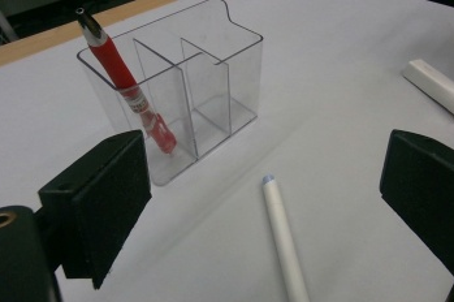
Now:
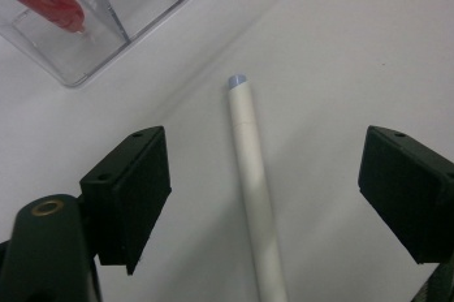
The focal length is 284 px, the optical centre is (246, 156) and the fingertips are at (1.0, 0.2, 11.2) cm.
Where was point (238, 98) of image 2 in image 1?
[270, 188]
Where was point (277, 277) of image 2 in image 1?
out of view
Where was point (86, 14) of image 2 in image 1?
[177, 143]
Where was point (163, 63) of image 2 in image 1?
[218, 171]
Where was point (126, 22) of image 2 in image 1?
[199, 147]
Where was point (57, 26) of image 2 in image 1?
[160, 149]
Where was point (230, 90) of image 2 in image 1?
[264, 185]
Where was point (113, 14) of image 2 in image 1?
[194, 142]
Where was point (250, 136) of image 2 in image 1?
[280, 212]
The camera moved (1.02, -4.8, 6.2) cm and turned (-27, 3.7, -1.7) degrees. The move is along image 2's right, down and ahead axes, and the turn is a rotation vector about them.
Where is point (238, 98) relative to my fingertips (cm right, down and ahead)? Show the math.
Match in image 1: (270, 188)
Lens distortion: small
Corrected for the turn = (270, 188) rotated by (27, -3.7, 1.7) degrees = (253, 50)
Disparity in y = 50 - 98 = -48 px
Pixels from centre = 50 - 156 = -106 px
Depth = (focal length * move down - pixels from centre * move ahead) / disparity = (284 * (-4.8) - (-106) * 6.2) / (-48) = (-1363.2 - (-657.2)) / (-48) = -706 / (-48) = 14.7 cm
Right of the camera = (x - centre x) * depth / focal length = (238 - 246) * 14.7 / 284 = -0.4 cm
Down from the camera = (y - centre y) * depth / focal length = (98 - 156) * 14.7 / 284 = -3.0 cm
From the fingertips = (right, down, depth) - fingertips = (-0.4, -3.0, 14.7) - (1.0, 0.2, 11.2) = (-1.4, -3.2, 3.5) cm
Between the fingers? no
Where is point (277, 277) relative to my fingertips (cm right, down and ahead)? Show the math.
Match in image 1: out of view, so can't triangulate
Depth ≈ 13.6 cm
Right of the camera = (x - centre x) * depth / focal length = (277 - 246) * 13.6 / 284 = 1.5 cm
Down from the camera = (y - centre y) * depth / focal length = (277 - 156) * 13.6 / 284 = 5.8 cm
From the fingertips = (right, down, depth) - fingertips = (1.5, 5.8, 13.6) - (1.0, 0.2, 11.2) = (0.5, 5.6, 2.4) cm
Between the fingers? no
